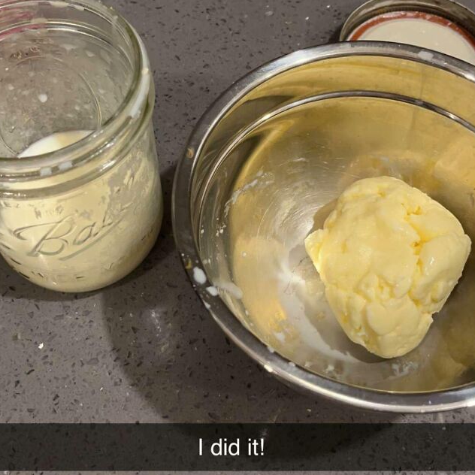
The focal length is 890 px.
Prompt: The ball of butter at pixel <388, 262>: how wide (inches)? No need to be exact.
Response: The estimated width of the ball of butter at pixel <388, 262> is 3 in.

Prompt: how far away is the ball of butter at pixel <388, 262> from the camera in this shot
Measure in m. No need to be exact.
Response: In camera coordinates, the ball of butter at pixel <388, 262> has a depth of 0.42 m.

